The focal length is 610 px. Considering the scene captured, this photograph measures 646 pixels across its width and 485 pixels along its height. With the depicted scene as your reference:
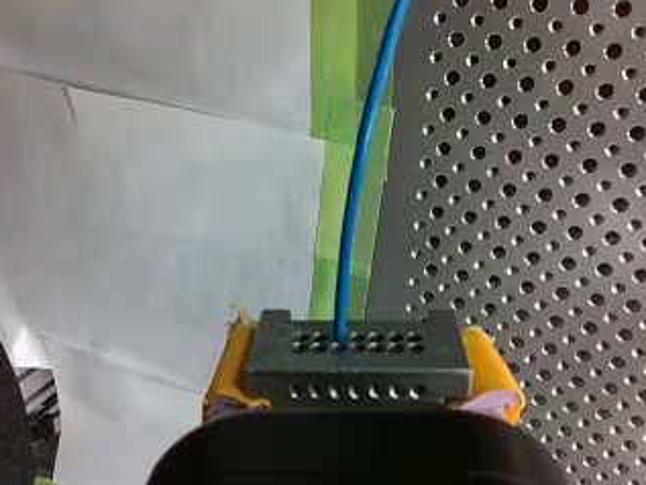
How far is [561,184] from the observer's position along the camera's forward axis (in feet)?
1.134

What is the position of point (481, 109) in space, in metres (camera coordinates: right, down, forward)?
(0.089, -0.075, 0.344)

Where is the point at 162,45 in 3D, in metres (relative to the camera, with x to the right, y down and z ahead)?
(-0.103, -0.126, 0.405)

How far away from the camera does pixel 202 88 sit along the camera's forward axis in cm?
40.4

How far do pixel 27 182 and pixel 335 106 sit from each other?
27.5 centimetres

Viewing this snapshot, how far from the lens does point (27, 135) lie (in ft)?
1.572

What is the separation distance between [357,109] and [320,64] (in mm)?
34

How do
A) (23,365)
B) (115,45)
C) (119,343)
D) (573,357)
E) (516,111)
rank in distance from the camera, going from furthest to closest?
(23,365) → (119,343) → (115,45) → (573,357) → (516,111)

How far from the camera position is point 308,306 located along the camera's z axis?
441mm

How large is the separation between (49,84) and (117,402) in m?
0.293

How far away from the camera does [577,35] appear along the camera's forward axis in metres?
0.314

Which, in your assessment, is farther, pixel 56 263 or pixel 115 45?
pixel 56 263

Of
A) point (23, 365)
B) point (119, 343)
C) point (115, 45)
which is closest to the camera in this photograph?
point (115, 45)

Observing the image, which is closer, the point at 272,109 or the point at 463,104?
the point at 463,104

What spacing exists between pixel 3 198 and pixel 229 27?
265 mm

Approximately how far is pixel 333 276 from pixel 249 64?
0.485ft

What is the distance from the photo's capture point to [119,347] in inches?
21.66

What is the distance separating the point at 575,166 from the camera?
0.338m

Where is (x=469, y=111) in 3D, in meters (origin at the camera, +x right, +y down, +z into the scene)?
(0.083, -0.074, 0.347)

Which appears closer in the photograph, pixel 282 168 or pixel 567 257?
pixel 567 257

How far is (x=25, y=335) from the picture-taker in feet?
1.959

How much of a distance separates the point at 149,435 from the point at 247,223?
0.853ft

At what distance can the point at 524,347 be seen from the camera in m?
0.391
